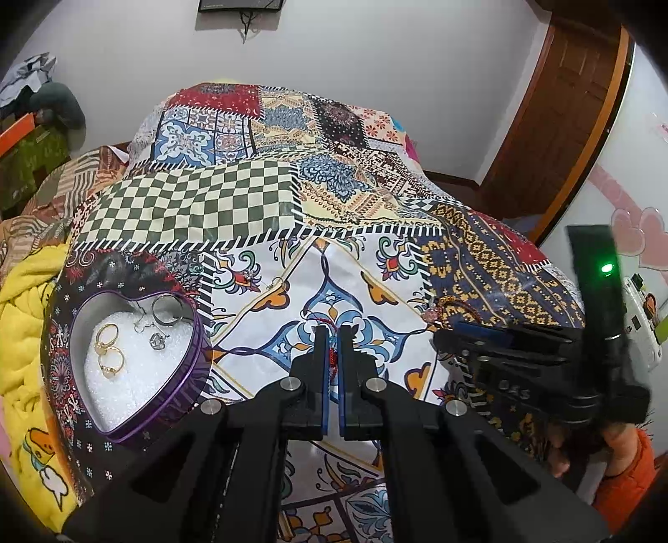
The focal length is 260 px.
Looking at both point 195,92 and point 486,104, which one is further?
point 486,104

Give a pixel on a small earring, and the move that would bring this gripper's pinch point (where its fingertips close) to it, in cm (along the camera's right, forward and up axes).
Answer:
(278,284), offset (-4.7, 7.9, 2.2)

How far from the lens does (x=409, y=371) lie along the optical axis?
0.580ft

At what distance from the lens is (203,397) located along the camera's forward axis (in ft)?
0.423

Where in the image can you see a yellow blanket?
(21, 301)

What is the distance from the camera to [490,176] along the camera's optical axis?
6.046ft

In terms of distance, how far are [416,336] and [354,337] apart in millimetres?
57

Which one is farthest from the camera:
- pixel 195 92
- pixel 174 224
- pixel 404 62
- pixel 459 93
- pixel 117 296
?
pixel 459 93

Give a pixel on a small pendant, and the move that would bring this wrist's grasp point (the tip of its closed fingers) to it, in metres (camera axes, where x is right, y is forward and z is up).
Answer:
(157, 341), offset (-0.107, -0.007, -0.009)

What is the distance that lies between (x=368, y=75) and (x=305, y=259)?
1481 millimetres

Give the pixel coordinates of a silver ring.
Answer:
[165, 311]

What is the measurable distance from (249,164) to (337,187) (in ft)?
0.352

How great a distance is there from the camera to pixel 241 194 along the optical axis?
0.754 feet

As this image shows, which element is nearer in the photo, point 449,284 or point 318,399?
point 318,399

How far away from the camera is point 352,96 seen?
1265 mm

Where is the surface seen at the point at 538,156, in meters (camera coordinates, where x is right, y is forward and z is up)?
(1.520, 1.322, 0.837)

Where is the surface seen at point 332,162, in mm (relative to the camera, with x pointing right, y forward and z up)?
(-3, 319, 141)

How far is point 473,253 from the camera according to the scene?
11.07 inches

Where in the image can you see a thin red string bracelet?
(333, 358)

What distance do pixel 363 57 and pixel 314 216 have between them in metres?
1.413

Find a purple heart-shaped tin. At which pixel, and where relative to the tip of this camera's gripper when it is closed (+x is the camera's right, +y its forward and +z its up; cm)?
[190, 368], offset (-7.9, -1.3, -2.0)

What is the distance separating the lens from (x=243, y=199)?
0.748 ft

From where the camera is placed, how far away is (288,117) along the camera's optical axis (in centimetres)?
57.2
